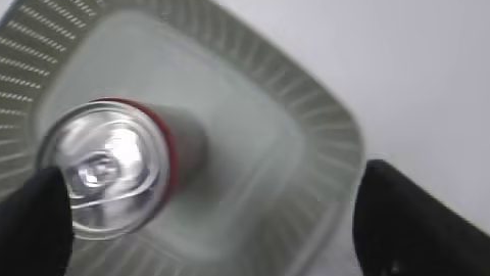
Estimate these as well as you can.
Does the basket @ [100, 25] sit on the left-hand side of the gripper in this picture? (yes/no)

yes

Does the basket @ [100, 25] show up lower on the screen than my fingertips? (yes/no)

no

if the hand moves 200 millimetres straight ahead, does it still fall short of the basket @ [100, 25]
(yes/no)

yes

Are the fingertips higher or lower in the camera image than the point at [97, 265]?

higher

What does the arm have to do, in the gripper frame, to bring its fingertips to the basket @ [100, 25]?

78 millimetres to the left, 25 millimetres down, 249 millimetres forward

